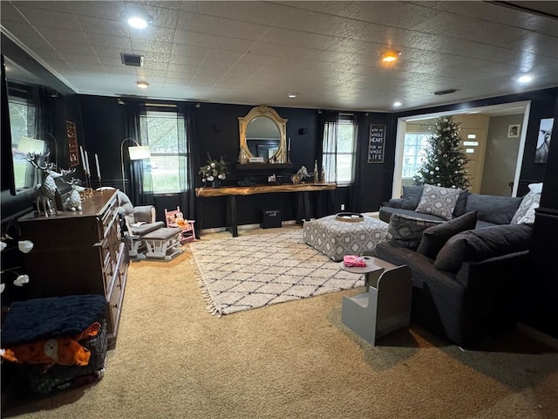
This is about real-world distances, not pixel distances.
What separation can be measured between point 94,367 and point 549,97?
18.7 feet

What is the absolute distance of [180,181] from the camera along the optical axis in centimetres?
514

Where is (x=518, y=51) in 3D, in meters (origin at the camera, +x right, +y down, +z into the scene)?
(2.01, -1.32, 2.53)

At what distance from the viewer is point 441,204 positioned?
4707 millimetres

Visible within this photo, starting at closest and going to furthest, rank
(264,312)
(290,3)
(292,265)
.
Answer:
(290,3), (264,312), (292,265)

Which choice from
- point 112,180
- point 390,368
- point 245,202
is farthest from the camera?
point 245,202

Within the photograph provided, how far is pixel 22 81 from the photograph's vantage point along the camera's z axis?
7.08 feet

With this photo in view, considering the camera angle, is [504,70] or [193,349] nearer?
[193,349]

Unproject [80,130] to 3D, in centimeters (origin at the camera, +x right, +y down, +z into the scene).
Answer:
(-289, -115, 439)

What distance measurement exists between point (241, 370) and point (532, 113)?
494 cm

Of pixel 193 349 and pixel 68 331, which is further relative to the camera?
pixel 193 349

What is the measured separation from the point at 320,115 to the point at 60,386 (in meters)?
5.52

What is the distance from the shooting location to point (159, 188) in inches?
203

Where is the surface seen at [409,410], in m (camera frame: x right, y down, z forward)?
(0.73, 1.12, 1.69)

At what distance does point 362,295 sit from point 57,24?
9.79 ft

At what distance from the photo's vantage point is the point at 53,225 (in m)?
2.01

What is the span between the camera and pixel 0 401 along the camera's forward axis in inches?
66.2

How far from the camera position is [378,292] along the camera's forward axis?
218cm

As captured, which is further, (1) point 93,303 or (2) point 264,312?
(2) point 264,312

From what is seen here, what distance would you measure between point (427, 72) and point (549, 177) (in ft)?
5.40

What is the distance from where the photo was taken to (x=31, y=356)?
5.61ft

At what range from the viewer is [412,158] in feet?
25.0

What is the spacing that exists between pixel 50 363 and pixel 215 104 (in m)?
4.44
